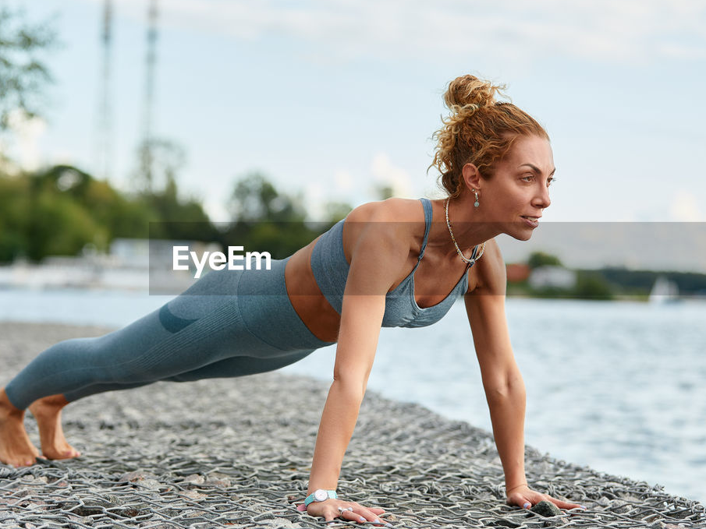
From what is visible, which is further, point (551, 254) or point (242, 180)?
point (242, 180)

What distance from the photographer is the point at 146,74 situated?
5335 centimetres

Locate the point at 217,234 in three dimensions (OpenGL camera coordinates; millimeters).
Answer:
(-7429, 1665, -45604)

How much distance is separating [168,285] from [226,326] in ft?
117

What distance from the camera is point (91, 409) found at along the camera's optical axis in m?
5.34

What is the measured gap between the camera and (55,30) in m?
14.3

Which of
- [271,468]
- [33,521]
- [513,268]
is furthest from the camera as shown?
[513,268]

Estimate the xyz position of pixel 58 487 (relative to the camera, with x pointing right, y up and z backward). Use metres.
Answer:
(-1.09, -0.83, -3.06)

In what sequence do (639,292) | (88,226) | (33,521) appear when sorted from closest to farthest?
(33,521) < (639,292) < (88,226)

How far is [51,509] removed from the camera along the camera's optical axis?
8.97 ft

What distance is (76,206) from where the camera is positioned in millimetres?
58606

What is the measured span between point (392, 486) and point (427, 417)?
222 cm

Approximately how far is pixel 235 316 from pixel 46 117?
42.9 ft

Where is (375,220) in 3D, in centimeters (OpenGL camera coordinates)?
(7, 14, -263)

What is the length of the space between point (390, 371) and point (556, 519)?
7.71 meters

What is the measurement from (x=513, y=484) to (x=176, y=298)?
4.52 feet

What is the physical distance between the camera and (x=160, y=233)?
61.0 metres

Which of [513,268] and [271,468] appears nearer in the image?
[271,468]

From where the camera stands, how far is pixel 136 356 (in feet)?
9.92

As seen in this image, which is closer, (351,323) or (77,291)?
(351,323)

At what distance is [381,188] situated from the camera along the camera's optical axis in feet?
161

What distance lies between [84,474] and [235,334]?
979mm

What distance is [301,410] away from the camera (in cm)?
564
